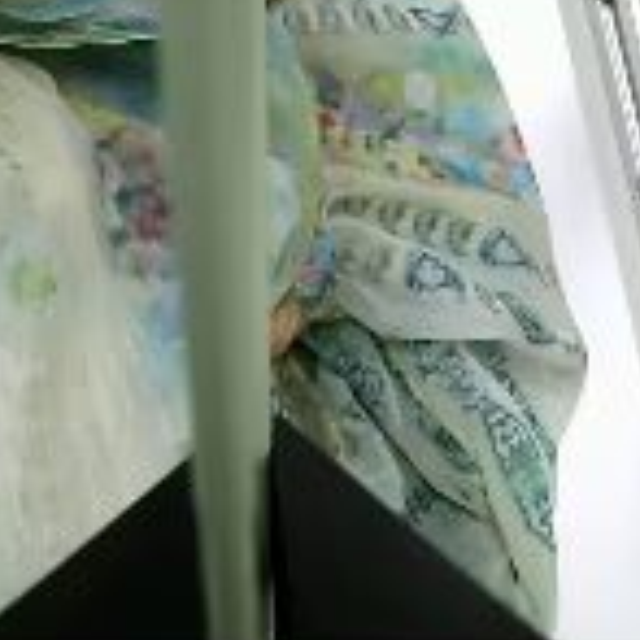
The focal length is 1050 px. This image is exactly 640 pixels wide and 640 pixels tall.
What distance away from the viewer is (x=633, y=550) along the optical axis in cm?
32.8

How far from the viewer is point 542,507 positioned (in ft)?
0.893

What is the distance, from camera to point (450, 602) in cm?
7.3

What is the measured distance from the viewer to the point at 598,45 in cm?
35.3

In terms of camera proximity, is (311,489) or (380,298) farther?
(380,298)

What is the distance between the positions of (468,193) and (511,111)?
0.043m

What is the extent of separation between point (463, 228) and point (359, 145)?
0.121 feet

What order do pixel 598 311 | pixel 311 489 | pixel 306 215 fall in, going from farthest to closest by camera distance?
pixel 598 311, pixel 306 215, pixel 311 489

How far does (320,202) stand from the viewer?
263 millimetres

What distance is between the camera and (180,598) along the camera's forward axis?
0.243 ft

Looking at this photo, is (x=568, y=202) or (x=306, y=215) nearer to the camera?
(x=306, y=215)

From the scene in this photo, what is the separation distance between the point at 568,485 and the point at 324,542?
0.831 feet

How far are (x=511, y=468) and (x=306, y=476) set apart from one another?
19.2 centimetres

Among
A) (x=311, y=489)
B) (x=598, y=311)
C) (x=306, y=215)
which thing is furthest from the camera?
(x=598, y=311)

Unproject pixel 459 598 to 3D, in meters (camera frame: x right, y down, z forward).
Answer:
(0.010, 0.019, 0.074)

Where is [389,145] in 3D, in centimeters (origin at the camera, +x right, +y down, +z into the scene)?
(2.0, -5.0, 29.9)

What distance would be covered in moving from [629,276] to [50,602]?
0.296 meters

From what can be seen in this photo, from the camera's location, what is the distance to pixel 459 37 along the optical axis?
0.319 m

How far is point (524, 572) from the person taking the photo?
276 mm

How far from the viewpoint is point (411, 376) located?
286mm

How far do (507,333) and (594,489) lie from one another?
0.074 m

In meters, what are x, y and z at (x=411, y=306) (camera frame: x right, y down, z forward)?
(0.024, -0.003, 0.274)
